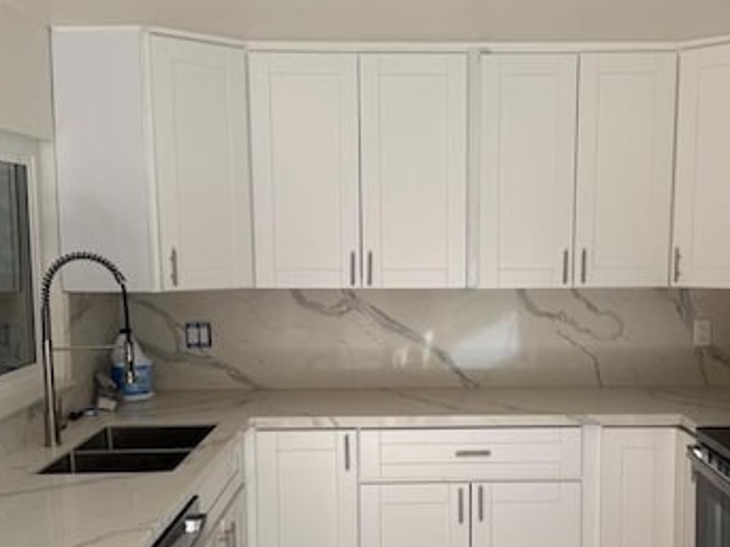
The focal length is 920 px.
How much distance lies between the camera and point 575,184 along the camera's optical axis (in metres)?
3.42

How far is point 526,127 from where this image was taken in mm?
3416

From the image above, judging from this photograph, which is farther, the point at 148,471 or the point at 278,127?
the point at 278,127

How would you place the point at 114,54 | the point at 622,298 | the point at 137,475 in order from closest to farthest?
the point at 137,475 < the point at 114,54 < the point at 622,298

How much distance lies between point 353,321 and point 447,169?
0.78 meters

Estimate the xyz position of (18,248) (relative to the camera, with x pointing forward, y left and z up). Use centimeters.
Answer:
(305, 111, 7)

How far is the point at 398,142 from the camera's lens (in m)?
3.44

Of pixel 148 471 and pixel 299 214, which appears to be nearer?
pixel 148 471

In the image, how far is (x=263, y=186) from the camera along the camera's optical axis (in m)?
3.46

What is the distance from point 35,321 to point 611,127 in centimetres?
214

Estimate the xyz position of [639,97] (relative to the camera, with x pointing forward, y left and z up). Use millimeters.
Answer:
(3375, -1011, 644)

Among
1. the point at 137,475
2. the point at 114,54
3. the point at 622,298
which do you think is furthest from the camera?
the point at 622,298

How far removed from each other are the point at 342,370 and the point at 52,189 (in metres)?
1.32

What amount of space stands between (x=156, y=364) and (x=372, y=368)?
0.89m

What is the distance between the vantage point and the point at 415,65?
11.2 ft

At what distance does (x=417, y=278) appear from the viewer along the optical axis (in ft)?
11.4

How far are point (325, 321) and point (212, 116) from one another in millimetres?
964

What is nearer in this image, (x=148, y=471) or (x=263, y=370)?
(x=148, y=471)

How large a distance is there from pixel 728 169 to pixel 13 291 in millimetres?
2458

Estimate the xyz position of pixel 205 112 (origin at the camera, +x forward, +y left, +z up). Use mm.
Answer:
(3321, 551, 557)

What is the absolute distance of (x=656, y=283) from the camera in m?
3.42

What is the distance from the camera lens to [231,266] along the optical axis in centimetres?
341

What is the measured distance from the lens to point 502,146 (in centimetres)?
343
